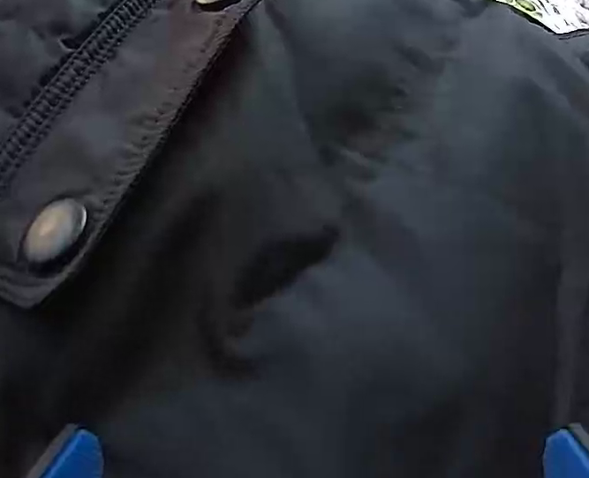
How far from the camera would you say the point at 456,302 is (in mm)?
134

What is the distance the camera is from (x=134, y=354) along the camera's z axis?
4.52 inches

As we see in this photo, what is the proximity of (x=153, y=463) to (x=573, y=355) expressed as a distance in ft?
0.371

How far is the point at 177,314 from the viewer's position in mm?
120

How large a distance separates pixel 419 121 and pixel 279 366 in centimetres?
8.4

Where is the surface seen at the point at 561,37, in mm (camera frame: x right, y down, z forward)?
(117, -93, 211)

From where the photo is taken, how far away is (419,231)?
140 mm

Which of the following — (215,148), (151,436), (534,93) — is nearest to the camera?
(151,436)

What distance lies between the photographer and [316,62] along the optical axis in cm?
15.2

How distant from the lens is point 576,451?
9.0 centimetres

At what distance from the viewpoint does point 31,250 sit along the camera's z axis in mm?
111

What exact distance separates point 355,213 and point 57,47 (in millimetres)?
96

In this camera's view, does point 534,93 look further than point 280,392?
Yes

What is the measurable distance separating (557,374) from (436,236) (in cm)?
5.1

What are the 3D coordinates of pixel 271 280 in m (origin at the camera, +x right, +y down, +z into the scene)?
(-0.005, 0.010, 0.127)

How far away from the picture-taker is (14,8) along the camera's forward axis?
0.450 ft

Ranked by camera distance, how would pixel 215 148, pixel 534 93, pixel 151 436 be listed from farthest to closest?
pixel 534 93 → pixel 215 148 → pixel 151 436

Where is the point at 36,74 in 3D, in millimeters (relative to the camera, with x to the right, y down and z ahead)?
(-71, -46, 134)

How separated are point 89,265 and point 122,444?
40 mm

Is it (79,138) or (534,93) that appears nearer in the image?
(79,138)

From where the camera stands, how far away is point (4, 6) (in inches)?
5.37

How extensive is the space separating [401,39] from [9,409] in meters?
0.156

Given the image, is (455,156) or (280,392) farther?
(455,156)
